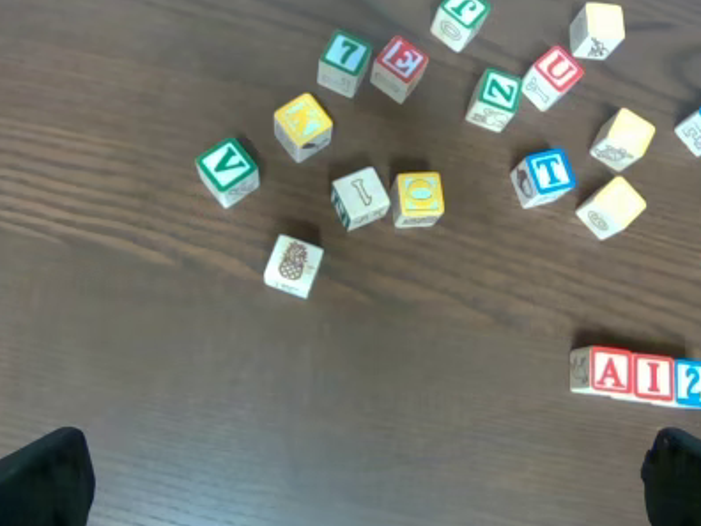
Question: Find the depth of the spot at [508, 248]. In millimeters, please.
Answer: around 419 mm

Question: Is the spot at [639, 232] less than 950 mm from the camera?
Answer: yes

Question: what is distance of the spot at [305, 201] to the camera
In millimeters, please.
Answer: around 411 mm

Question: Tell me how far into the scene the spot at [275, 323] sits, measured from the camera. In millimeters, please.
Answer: around 389 mm

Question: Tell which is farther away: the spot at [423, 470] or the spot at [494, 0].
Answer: the spot at [494, 0]

